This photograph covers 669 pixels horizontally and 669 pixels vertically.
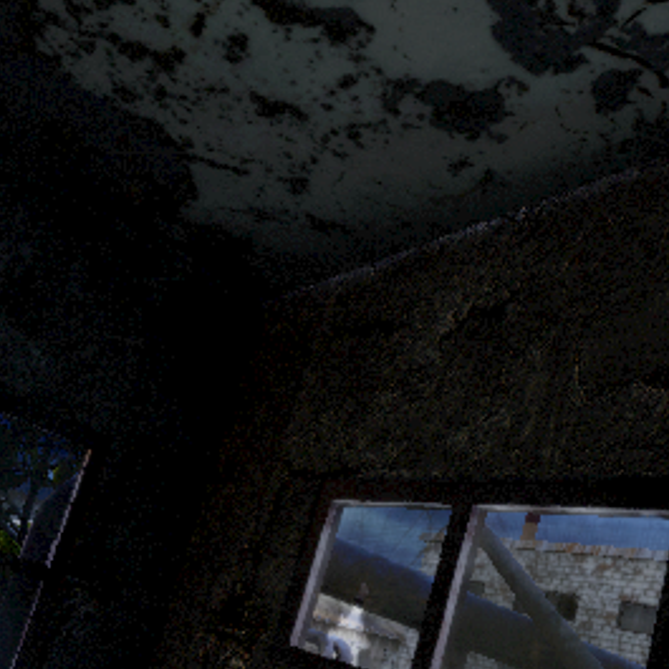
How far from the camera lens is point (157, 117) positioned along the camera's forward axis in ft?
18.2

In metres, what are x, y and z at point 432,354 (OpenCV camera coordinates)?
(0.60, 0.17, 5.54)

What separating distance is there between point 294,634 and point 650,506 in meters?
2.52

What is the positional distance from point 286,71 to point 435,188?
4.16ft

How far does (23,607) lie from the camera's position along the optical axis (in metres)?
7.58

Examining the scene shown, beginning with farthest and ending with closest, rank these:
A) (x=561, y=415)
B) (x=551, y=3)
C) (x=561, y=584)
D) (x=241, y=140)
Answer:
(x=561, y=584)
(x=241, y=140)
(x=561, y=415)
(x=551, y=3)

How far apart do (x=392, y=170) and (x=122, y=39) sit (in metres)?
1.84

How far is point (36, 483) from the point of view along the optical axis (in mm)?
12014

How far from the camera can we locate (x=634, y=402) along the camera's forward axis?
4.20m

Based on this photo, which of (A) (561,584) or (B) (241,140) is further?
(A) (561,584)

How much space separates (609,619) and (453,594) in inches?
1127

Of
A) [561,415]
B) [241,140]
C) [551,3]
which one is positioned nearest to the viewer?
[551,3]

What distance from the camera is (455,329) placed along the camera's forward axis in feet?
18.0

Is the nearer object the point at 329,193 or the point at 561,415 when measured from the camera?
the point at 561,415

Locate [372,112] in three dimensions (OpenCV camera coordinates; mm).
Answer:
(166, -1240, 5036)

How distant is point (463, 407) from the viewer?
508cm

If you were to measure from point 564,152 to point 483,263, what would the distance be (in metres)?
0.86

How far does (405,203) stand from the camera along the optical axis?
580 centimetres

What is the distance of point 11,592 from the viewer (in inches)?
302

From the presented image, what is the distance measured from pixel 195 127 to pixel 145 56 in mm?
644

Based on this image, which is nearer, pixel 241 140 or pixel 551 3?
pixel 551 3

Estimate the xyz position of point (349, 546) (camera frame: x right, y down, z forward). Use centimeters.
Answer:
(15, 243, 910)

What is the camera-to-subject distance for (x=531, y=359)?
15.9ft
